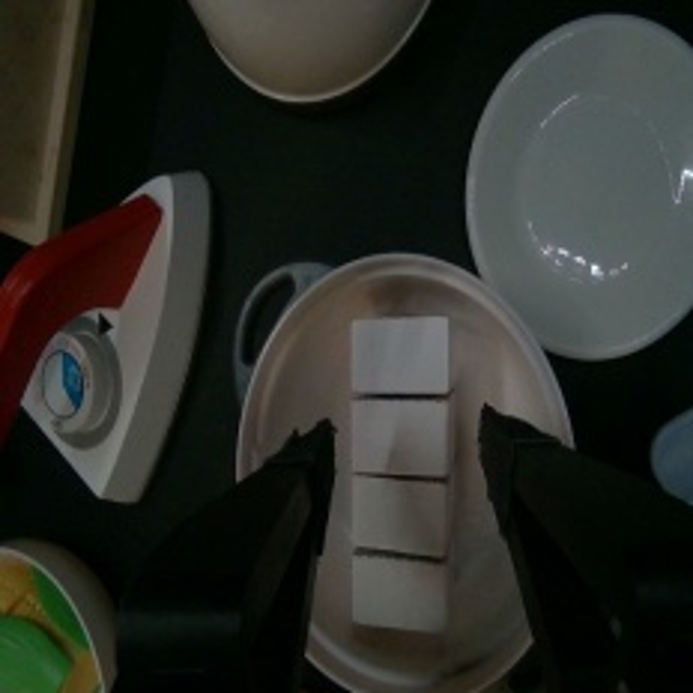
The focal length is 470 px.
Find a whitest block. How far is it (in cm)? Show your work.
Location: (407, 353)
Edge pixels: (353, 355), (449, 355)
Span in pixels = 449 - 353 = 96 px
Physical span ≈ 3.4 cm
Distance = focal length · physical span / span in pixels = 470 · 3.4 / 96 = 16.6 cm
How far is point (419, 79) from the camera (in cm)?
21.1
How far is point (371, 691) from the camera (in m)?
0.170
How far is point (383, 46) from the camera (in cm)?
19.2
